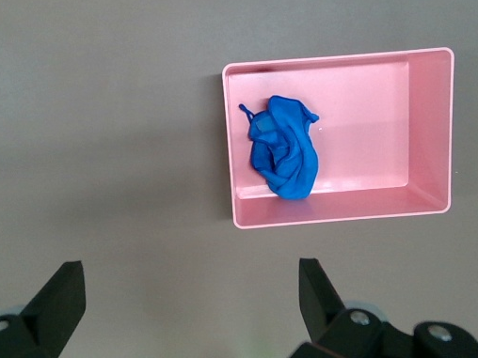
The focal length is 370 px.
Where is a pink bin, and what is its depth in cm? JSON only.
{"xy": [369, 117], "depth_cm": 61.2}
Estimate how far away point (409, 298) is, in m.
0.666
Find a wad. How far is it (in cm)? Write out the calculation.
Position in the image: (285, 148)
Endpoints: (275, 95), (297, 199)
Size in pixels = sqrt((297 - 275)^2 + (199 - 95)^2) = 106 px
Actual size ≈ 17.8 cm
Distance = focal length * actual size / size in pixels = 370 * 17.8 / 106 = 62.1 cm
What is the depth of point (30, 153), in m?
0.626
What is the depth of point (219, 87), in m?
0.608
